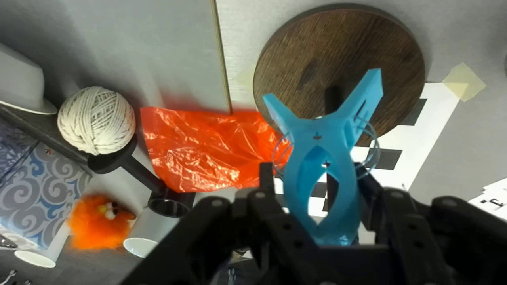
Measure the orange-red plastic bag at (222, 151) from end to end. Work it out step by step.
Real span ~ 16.1 cm
Endpoints: (148, 148), (272, 154)
Apparent span = sqrt((272 - 148)**2 + (154 - 148)**2) = 124 px
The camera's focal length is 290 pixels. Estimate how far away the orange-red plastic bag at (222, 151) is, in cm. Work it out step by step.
Depth = focal length * real span / apparent span = 290 * 16.1 / 124 = 37.7 cm
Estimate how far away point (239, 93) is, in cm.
33.0
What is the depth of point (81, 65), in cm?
33.2
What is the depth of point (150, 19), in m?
0.280
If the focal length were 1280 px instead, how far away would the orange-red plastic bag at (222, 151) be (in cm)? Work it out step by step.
Depth = focal length * real span / apparent span = 1280 * 16.1 / 124 = 166.2 cm
